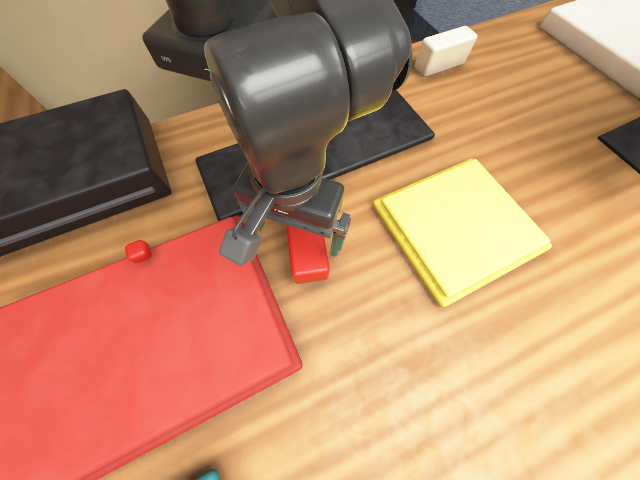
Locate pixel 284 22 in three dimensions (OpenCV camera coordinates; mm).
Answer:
(-20, -125, 150)

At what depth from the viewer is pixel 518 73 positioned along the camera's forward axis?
66.5 cm

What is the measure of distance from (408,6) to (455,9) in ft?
0.686

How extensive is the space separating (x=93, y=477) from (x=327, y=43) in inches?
20.38

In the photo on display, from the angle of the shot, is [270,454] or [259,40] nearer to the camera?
[259,40]

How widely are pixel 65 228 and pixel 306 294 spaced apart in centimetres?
43.4

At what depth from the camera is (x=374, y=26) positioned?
16.2 cm

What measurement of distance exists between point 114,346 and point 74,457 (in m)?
0.123

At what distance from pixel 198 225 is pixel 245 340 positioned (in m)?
0.233

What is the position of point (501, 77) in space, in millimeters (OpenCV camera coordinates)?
(456, -409, 658)

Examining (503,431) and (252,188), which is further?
(503,431)

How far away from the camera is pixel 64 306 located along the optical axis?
381 mm

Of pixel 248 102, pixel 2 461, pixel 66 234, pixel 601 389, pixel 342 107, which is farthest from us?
pixel 66 234

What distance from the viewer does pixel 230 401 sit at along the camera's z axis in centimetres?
35.2

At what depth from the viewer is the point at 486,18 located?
109.2 centimetres

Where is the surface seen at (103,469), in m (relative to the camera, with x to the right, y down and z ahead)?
(-0.266, 0.282, 0.321)

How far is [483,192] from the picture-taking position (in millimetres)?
480

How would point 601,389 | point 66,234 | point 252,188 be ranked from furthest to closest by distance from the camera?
point 66,234, point 601,389, point 252,188

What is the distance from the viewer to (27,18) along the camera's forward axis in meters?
0.848

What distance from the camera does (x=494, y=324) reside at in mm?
415

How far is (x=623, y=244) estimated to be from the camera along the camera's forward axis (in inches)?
18.70

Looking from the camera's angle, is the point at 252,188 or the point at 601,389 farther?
the point at 601,389

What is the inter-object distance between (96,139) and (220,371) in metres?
0.444
